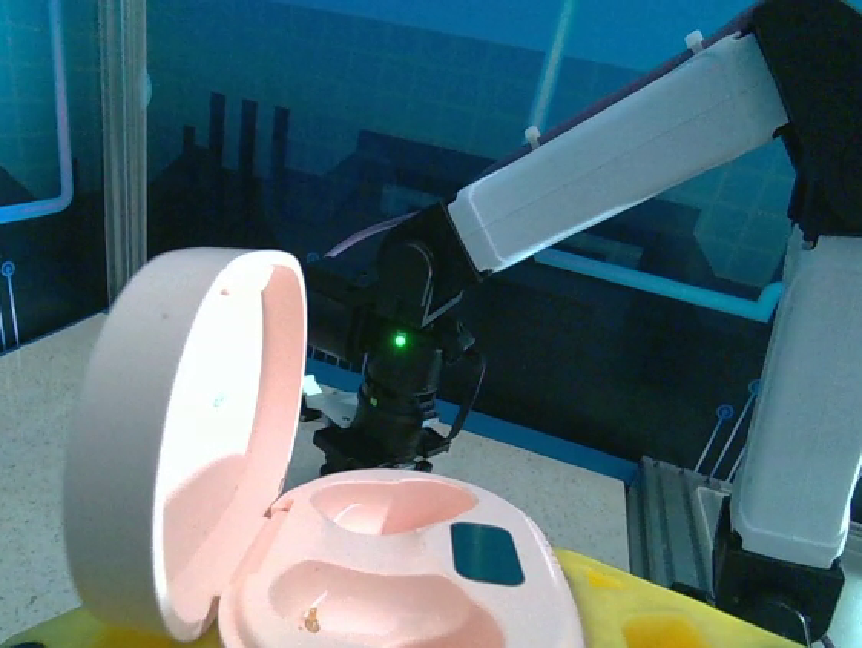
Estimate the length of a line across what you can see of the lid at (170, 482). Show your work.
Physical size ~ 4.2 cm
Endpoints: (136, 625), (227, 251)
Size in the image = sqrt((227 - 136)**2 + (625 - 251)**2) = 385 px
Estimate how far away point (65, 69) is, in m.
0.667
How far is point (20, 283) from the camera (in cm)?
69.9
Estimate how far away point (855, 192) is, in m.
0.273
